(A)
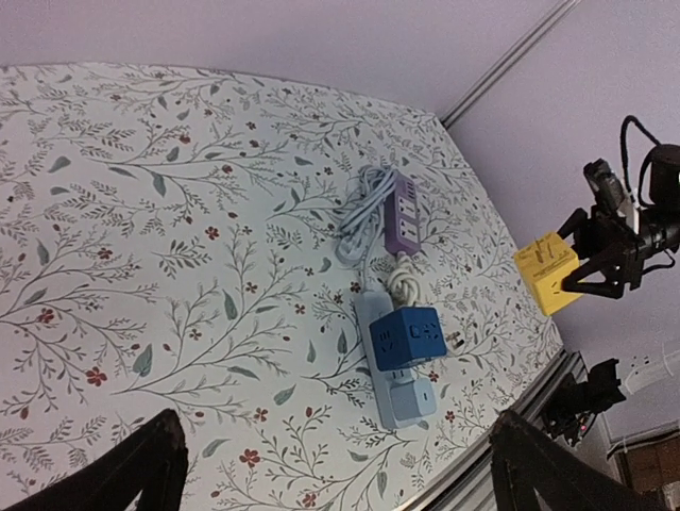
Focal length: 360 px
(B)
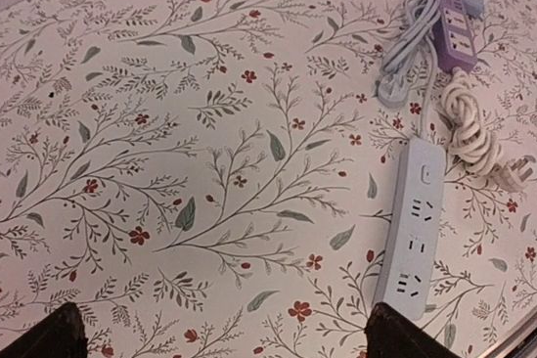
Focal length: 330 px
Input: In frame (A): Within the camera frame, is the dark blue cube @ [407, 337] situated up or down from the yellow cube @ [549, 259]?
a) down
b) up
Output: a
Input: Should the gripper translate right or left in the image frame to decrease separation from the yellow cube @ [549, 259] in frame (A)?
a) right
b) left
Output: a
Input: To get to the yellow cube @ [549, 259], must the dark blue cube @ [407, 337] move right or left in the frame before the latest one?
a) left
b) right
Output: b
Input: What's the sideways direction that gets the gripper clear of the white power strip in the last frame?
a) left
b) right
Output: a
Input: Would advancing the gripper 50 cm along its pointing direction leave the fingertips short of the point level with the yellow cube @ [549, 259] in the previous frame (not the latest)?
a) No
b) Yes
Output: a
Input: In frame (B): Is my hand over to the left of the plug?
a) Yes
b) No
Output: a
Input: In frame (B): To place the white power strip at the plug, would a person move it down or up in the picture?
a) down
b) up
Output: b
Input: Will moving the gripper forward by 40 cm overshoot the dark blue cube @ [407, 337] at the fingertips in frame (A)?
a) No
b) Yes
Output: b
